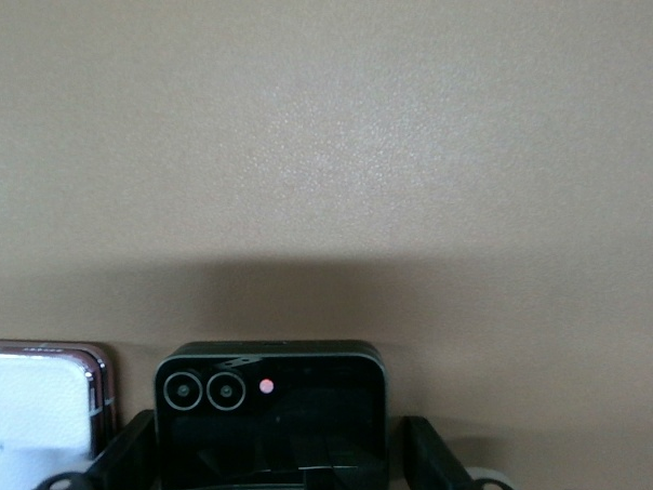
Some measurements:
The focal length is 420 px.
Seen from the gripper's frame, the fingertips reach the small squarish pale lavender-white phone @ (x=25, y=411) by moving 7.8 centimeters left, 2.0 centimeters up and 3.5 centimeters back.
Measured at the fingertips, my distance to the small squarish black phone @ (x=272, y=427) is 4.2 centimeters.
